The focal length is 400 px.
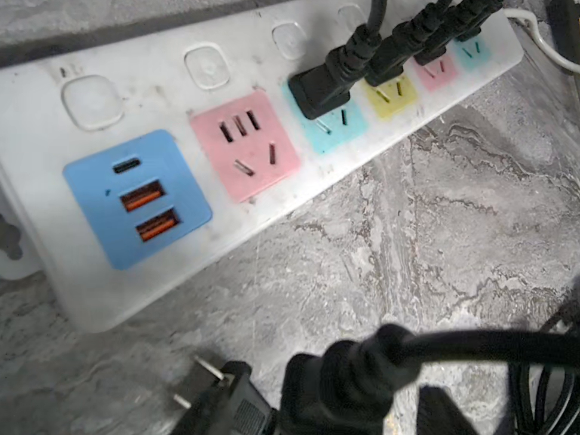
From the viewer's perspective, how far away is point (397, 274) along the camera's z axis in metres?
0.210

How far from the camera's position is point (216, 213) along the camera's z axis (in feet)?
0.465

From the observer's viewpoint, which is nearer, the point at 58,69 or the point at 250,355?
the point at 58,69

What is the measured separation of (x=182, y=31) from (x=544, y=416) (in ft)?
0.888

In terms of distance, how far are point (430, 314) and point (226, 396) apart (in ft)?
0.482

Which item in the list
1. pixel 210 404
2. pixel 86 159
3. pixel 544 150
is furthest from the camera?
pixel 544 150

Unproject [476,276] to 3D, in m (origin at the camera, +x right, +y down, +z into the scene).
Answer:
(0.114, 0.033, 0.238)

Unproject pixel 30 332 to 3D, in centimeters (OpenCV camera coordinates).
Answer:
(-8.2, 3.4, 14.0)

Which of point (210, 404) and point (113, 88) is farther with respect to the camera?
point (113, 88)

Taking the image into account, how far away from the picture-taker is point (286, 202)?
154 millimetres

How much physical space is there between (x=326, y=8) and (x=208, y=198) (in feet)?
0.351

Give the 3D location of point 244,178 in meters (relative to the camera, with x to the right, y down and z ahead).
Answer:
(-0.016, -0.014, 0.149)

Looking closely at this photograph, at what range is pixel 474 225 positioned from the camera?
0.808 ft

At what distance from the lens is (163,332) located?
0.157 meters

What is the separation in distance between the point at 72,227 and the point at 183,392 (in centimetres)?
7.0

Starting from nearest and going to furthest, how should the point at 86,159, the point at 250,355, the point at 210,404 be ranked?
the point at 210,404
the point at 86,159
the point at 250,355

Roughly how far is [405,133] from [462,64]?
72 millimetres

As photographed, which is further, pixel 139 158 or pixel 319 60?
pixel 319 60

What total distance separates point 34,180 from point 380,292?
0.498 ft

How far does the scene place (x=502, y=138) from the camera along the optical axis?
0.916 feet

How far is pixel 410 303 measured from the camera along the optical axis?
21.1 centimetres

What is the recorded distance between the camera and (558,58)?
0.332 meters

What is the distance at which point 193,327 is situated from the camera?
0.161 meters
